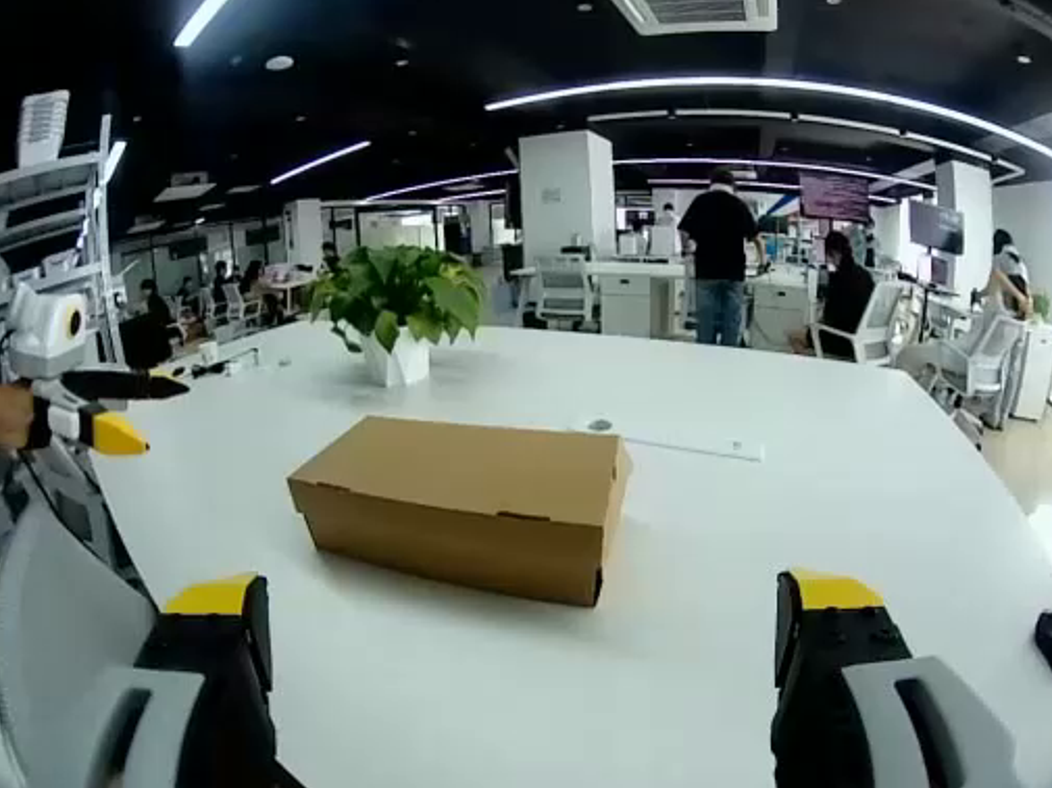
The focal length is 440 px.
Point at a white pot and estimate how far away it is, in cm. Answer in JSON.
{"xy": [403, 365], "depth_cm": 88.9}
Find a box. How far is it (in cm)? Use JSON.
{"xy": [490, 509], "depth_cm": 32.7}
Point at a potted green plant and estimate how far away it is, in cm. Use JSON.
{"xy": [403, 297], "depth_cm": 80.9}
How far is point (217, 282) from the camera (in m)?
5.064
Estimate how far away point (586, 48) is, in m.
2.891
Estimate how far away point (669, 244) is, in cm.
525.5
